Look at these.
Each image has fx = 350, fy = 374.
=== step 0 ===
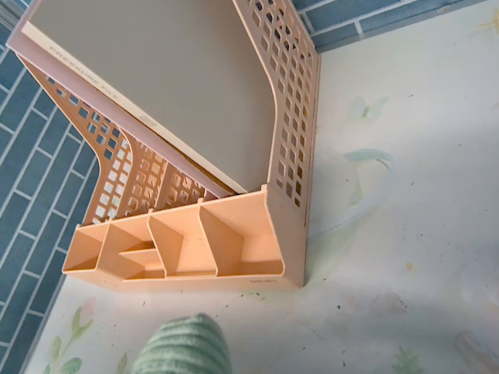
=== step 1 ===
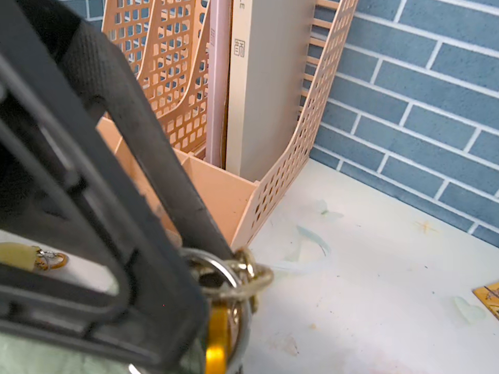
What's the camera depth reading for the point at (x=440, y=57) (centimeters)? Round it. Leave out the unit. 50
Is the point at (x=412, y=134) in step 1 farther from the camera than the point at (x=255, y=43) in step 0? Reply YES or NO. YES
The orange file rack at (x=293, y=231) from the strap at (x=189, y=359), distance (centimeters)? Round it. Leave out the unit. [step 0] 30
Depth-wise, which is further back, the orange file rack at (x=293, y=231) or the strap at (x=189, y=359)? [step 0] orange file rack
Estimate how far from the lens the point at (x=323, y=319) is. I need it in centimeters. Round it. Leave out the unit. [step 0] 35
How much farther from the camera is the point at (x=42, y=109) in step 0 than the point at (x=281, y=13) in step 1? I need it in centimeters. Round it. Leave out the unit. 32
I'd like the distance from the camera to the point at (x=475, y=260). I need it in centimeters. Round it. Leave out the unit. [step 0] 31
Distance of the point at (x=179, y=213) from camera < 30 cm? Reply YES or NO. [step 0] NO
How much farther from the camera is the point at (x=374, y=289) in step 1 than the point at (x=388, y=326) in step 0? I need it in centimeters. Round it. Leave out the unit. 11
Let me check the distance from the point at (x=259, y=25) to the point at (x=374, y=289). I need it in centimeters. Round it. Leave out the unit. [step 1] 30
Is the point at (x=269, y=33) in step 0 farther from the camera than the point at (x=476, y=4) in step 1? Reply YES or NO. NO
